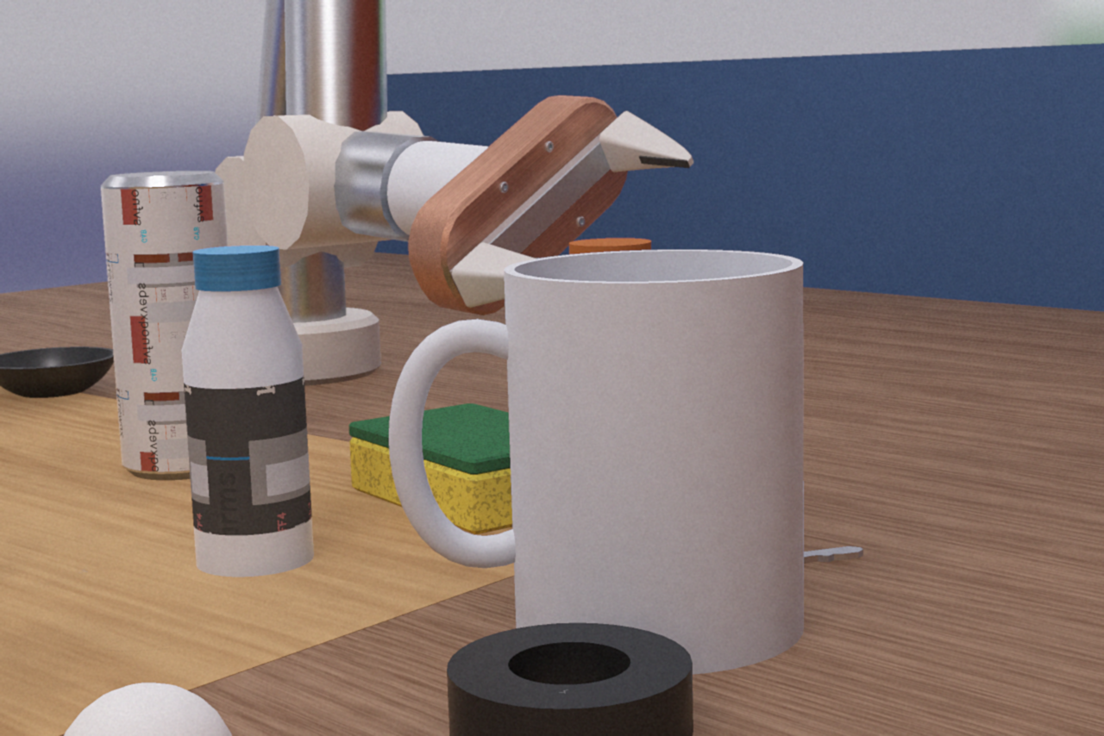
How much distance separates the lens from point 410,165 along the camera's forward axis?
0.804 meters

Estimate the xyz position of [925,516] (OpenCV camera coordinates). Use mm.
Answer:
(144, 57, 623)

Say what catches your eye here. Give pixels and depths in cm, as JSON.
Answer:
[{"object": "mug", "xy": [640, 446], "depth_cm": 45.2}, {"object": "can", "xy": [156, 305], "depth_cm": 70.0}]

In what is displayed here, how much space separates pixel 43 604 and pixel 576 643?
208 millimetres

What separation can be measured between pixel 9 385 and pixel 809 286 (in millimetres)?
664

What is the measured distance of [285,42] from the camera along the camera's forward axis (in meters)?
0.905

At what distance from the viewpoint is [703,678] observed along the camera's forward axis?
460 millimetres

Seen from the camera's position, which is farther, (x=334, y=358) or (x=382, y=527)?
(x=334, y=358)

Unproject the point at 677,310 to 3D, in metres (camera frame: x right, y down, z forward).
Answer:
(0.034, -0.016, 0.446)

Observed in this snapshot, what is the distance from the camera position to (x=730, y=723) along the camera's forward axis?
42.7 centimetres

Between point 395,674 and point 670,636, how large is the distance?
81mm

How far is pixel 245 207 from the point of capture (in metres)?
0.936

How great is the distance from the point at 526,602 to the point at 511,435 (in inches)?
1.99

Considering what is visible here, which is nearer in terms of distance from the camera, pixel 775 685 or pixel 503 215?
pixel 775 685

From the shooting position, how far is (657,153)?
76.1 cm

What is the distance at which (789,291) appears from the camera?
466 mm

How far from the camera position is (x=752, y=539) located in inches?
18.27

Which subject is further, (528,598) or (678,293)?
(528,598)
